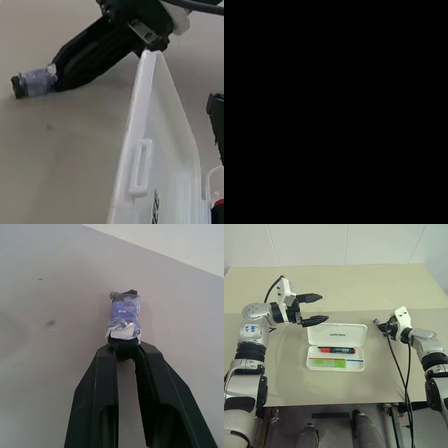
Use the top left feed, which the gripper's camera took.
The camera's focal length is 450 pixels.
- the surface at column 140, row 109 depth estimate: 0.189 meters
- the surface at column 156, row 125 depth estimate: 0.225 meters
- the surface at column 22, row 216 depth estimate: 0.269 meters
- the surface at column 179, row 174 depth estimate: 0.257 meters
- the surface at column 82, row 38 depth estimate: 0.367 meters
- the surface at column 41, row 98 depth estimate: 0.361 meters
